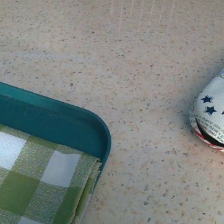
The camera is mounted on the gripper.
end effector tip to the teal tray @ (x=15, y=108) distance (centimeters) ... 15
